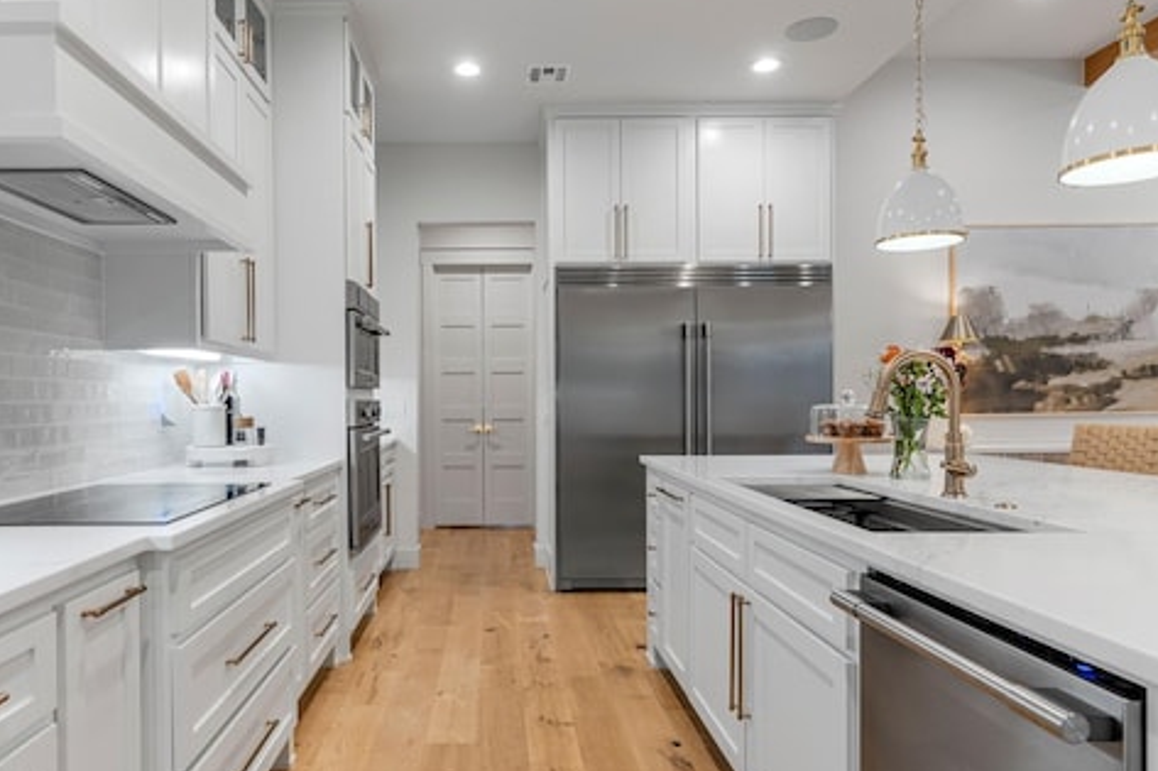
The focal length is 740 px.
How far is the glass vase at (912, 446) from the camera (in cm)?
227.1
